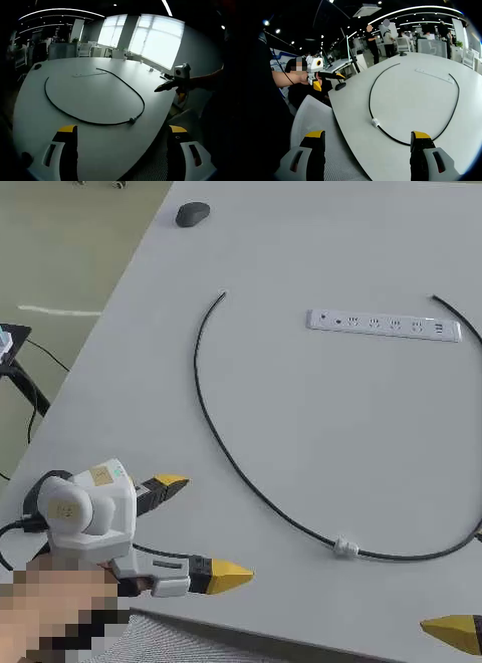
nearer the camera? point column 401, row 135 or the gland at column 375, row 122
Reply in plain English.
Looks like point column 401, row 135.
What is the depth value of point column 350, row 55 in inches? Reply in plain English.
It's about 30.3 inches away.
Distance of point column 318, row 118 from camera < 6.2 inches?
No
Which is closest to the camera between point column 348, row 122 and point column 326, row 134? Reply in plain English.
point column 326, row 134
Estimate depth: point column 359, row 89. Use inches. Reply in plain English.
That's 19.4 inches.
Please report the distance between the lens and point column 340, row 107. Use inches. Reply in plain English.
About 16.2 inches from the camera.
